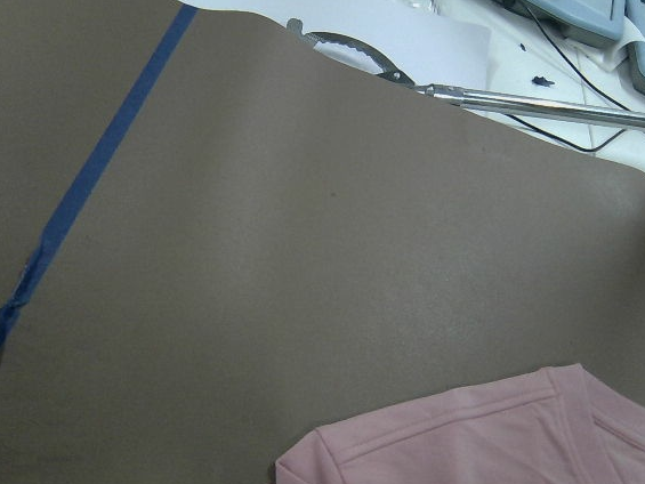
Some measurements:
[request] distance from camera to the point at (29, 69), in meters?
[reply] Approximately 0.287 meters.
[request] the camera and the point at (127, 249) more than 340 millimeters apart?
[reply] no
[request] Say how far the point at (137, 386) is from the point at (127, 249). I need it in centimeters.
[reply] Approximately 6.6 centimeters.
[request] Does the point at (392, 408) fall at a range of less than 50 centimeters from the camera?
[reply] yes
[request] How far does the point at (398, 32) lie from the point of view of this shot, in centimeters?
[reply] Maybe 57.8 centimeters.
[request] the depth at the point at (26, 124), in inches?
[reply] About 10.5 inches.
